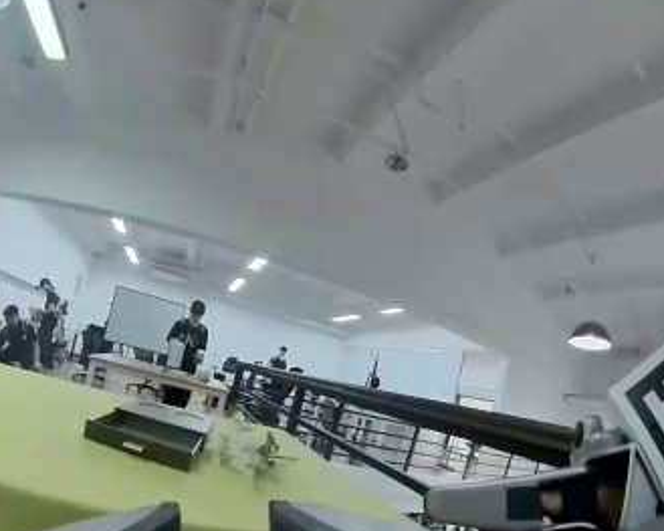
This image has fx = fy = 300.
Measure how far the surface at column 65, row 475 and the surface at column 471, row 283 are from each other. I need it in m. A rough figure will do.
4.5
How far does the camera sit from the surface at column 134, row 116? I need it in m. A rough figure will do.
2.8
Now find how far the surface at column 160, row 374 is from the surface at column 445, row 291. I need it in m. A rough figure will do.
3.4
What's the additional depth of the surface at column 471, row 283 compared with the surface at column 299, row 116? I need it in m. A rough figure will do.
1.0
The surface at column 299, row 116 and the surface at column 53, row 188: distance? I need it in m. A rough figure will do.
2.5
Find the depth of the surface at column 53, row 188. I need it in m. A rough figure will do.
2.2
